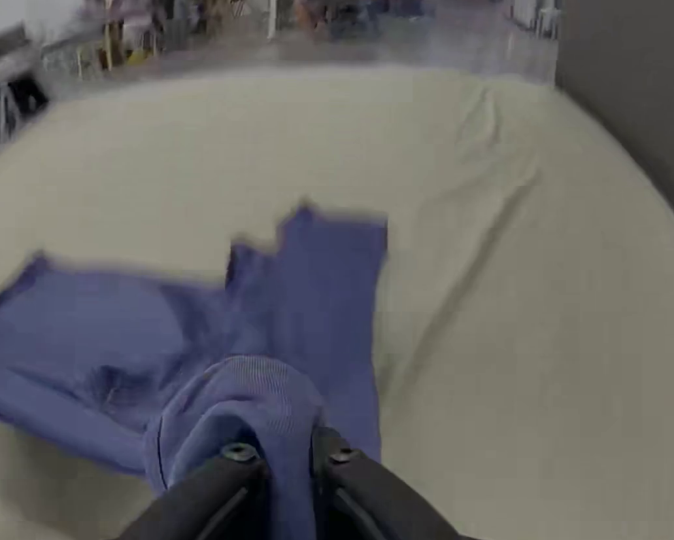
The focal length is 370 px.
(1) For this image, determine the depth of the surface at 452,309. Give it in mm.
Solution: The surface at 452,309 has a depth from the camera of 408 millimeters.
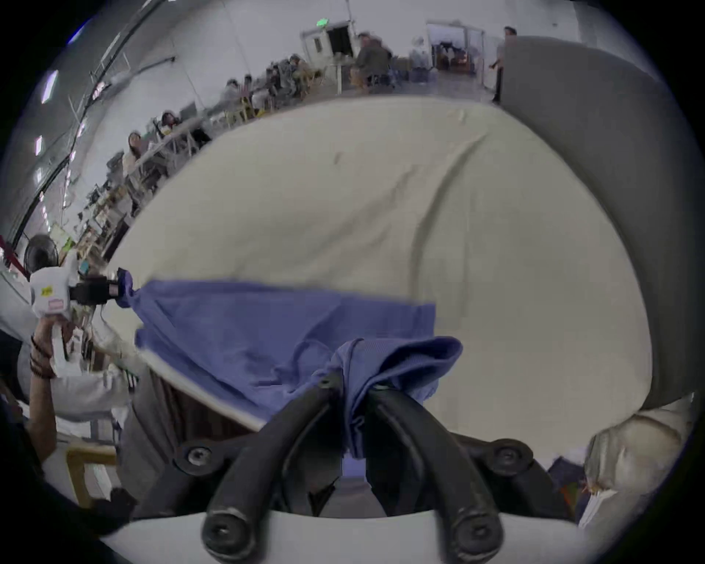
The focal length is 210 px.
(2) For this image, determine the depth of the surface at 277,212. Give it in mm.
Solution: The surface at 277,212 has a depth from the camera of 378 millimeters.
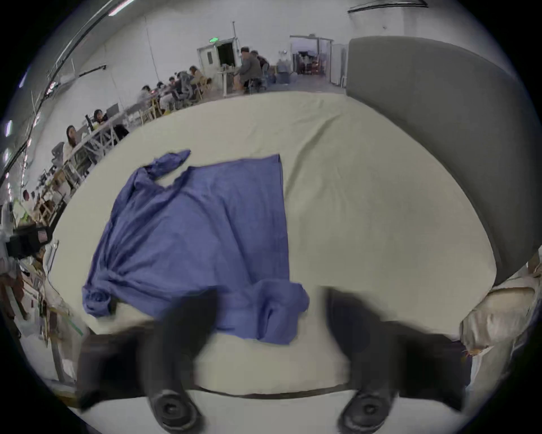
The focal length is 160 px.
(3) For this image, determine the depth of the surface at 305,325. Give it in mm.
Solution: The surface at 305,325 has a depth from the camera of 160 millimeters.
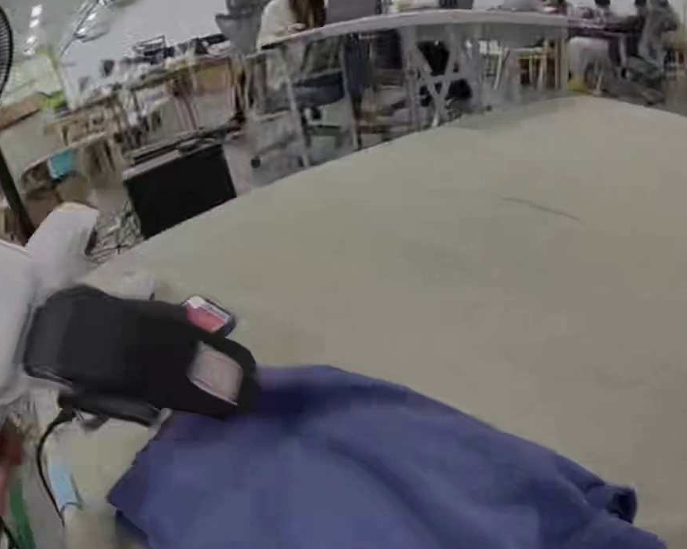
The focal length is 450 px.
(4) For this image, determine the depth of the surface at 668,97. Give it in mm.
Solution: The surface at 668,97 has a depth from the camera of 3939 millimeters.
